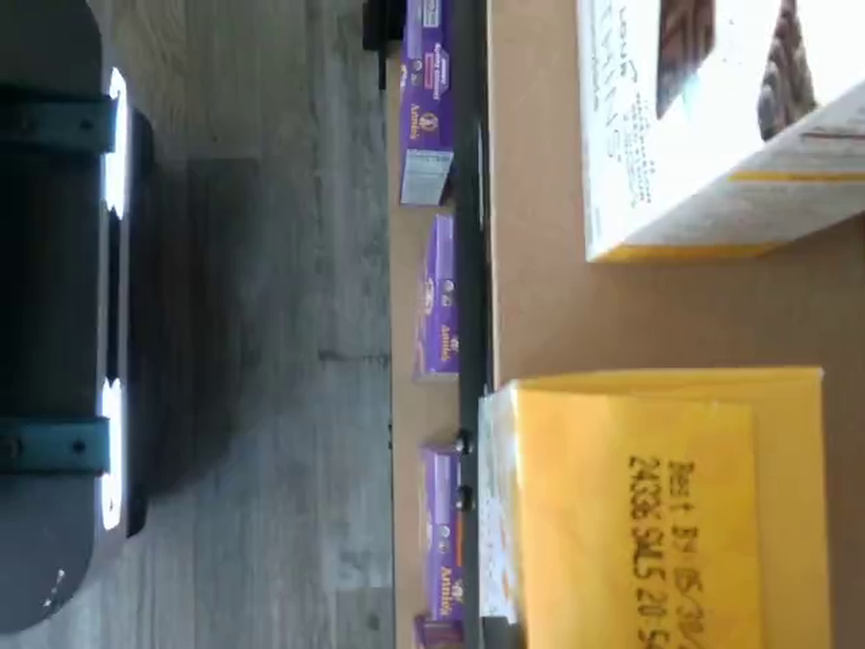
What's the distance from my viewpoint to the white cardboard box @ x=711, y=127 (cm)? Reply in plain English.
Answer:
In camera coordinates, the white cardboard box @ x=711, y=127 has a depth of 16.4 cm.
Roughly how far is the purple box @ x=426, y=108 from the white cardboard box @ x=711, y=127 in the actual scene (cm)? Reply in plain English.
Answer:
The straight-line distance between the purple box @ x=426, y=108 and the white cardboard box @ x=711, y=127 is 58.9 cm.
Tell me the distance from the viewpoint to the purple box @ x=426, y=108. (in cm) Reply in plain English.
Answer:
The distance between the lens and the purple box @ x=426, y=108 is 72.6 cm.
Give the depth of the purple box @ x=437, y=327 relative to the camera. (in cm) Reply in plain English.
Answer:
The range from the camera to the purple box @ x=437, y=327 is 72.0 cm.
